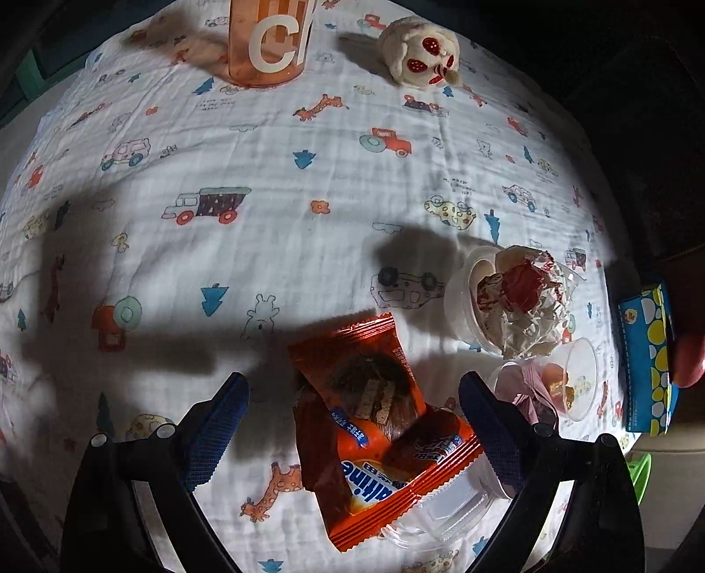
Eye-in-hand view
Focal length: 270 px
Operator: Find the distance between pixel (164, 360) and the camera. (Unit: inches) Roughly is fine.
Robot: About 5 inches
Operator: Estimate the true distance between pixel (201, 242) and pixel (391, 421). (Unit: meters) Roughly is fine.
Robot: About 0.14 meters
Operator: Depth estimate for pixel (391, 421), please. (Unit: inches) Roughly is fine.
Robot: About 4 inches
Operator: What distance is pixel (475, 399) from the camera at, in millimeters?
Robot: About 94 millimeters
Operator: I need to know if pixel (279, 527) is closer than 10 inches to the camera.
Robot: Yes
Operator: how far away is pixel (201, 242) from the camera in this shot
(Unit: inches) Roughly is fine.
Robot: About 6 inches
